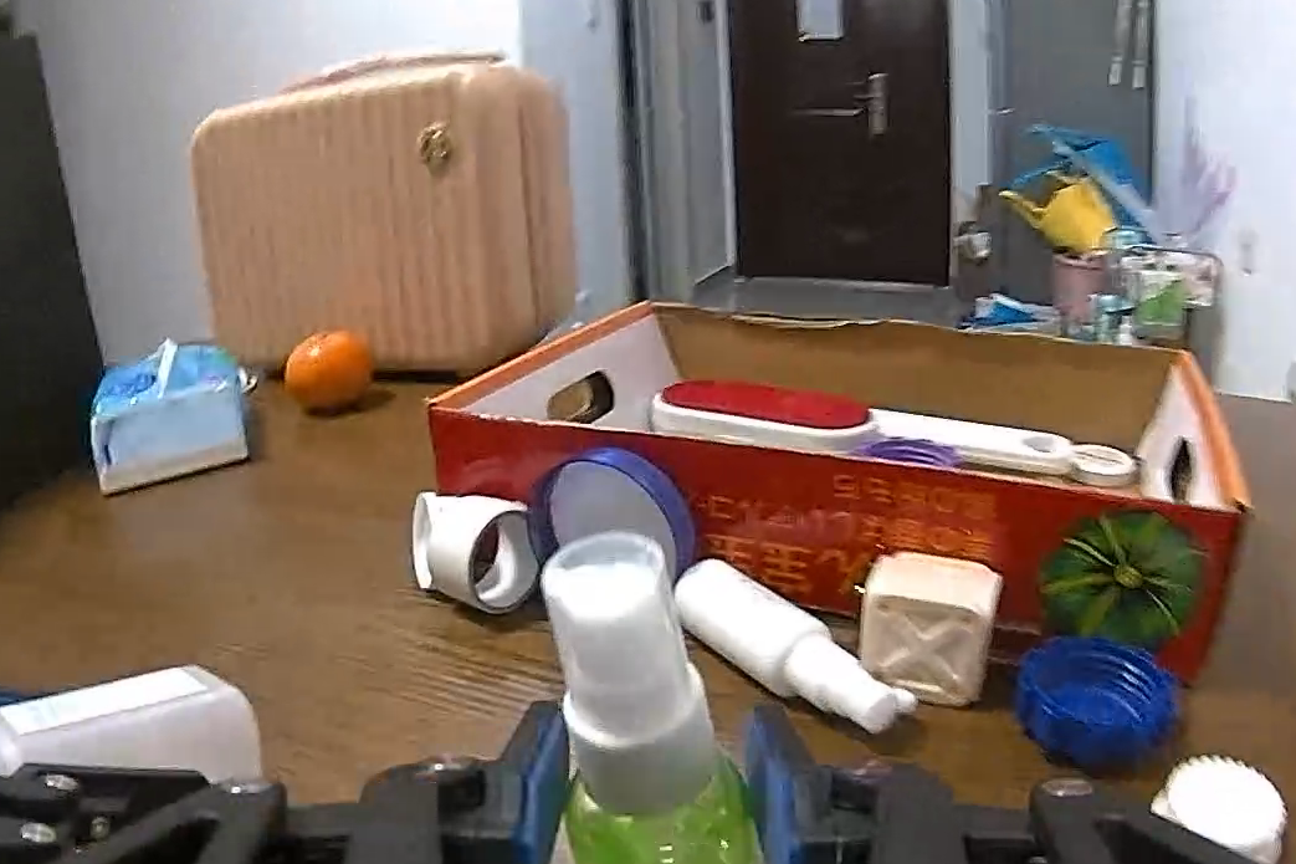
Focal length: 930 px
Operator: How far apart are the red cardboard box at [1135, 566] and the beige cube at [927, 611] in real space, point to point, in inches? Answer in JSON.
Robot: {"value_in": 3.0}
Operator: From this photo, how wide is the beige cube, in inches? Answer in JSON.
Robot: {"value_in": 1.7}
